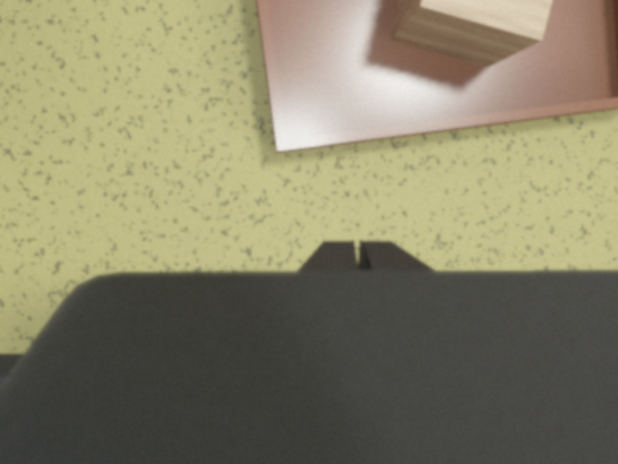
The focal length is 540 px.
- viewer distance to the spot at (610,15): 19.5 cm.
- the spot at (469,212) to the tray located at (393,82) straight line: 5.6 cm.
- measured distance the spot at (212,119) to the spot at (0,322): 10.4 cm.
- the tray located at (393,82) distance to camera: 19.0 cm.
